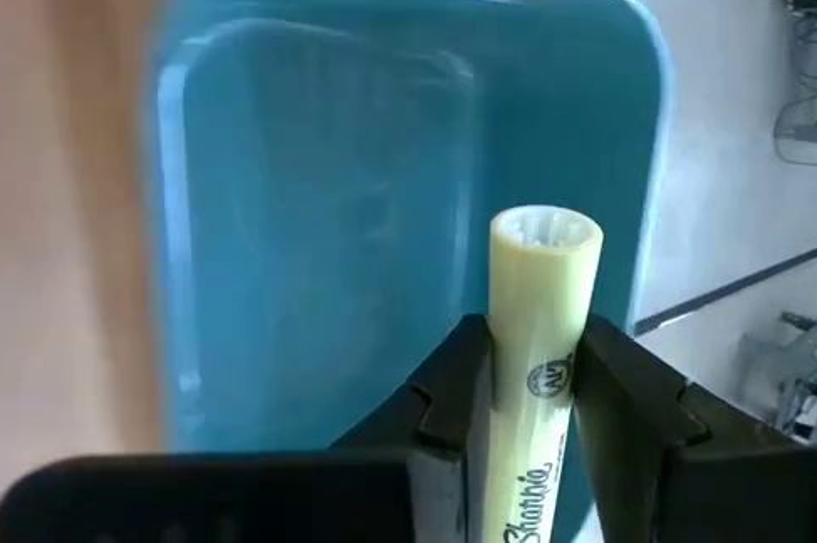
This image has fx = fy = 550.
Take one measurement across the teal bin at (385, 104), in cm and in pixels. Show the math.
True size ≈ 15.2 cm
Edges: (150, 195), (648, 195)
Size in pixels = 648 - 150 = 498 px
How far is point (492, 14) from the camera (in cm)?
16.9
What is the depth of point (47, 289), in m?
0.144
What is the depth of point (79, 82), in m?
0.137
